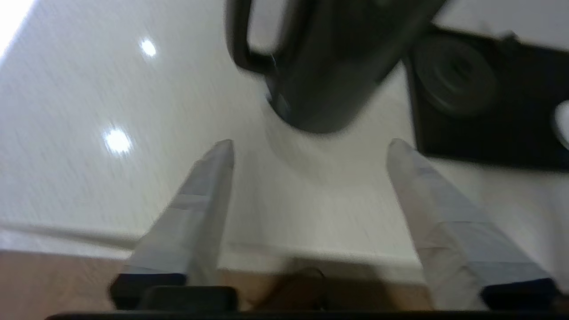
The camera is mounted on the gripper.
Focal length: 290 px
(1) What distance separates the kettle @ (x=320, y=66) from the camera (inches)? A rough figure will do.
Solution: About 10 in
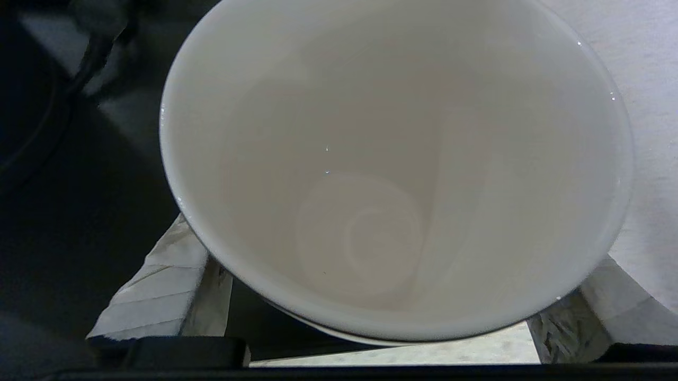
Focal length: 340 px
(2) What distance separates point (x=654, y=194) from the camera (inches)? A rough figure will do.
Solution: About 9 in
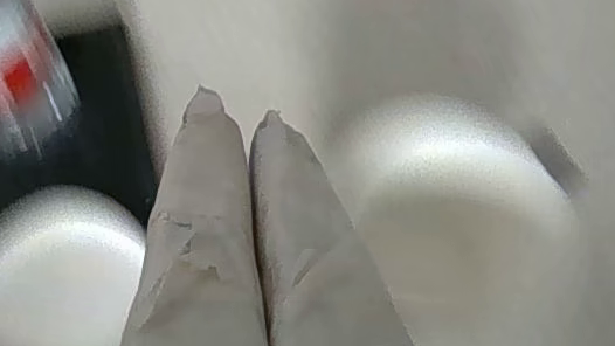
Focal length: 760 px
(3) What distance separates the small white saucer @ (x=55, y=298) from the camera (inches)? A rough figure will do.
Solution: About 15 in
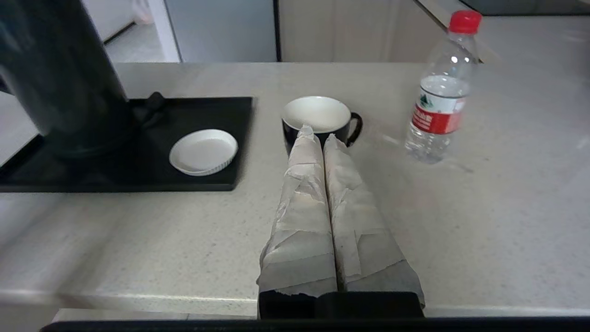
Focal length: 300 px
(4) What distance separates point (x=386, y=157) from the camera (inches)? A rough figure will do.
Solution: About 18 in
